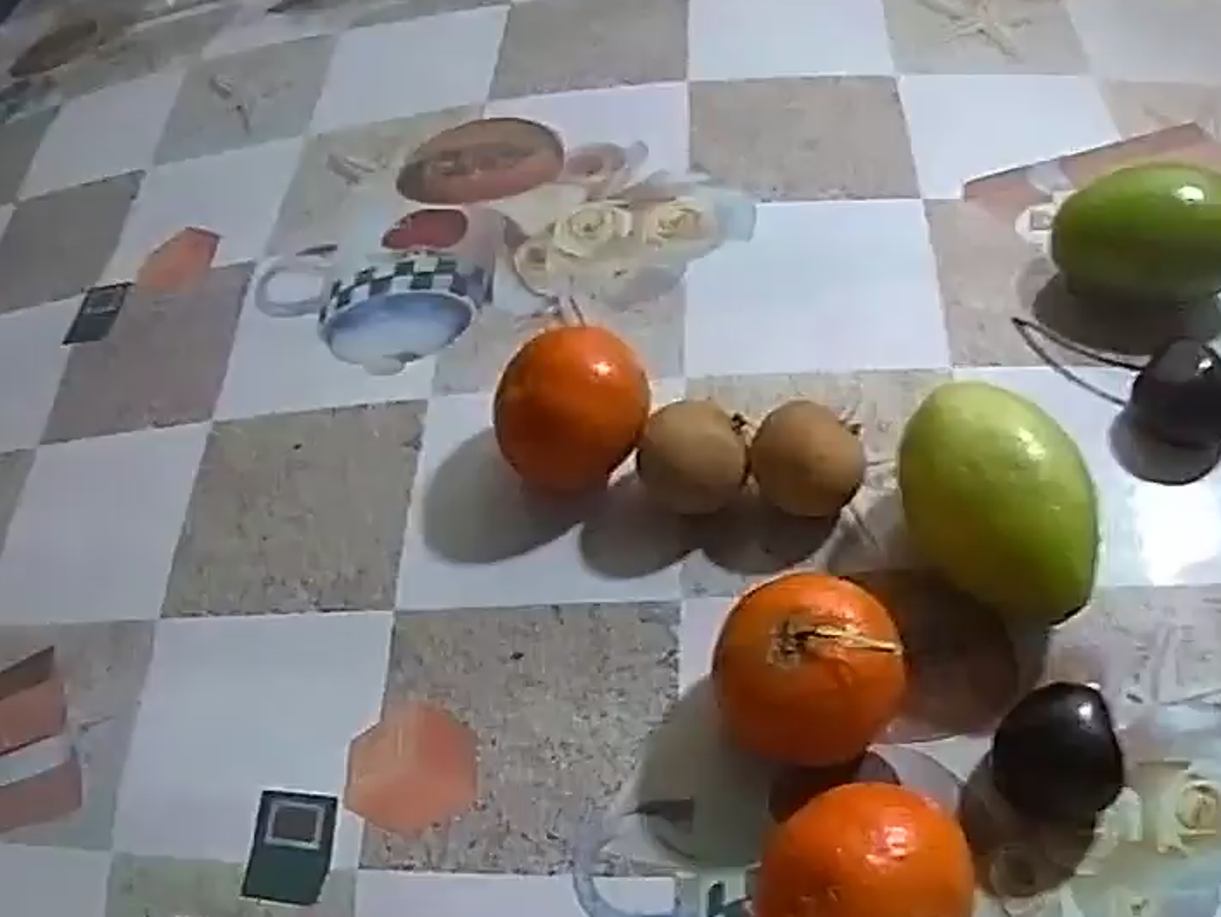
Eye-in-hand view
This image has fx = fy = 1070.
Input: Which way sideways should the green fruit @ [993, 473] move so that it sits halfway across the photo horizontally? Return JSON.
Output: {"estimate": "left"}
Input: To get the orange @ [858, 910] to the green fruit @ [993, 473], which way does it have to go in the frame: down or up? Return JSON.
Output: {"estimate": "up"}
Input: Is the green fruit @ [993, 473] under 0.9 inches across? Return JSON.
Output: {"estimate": false}
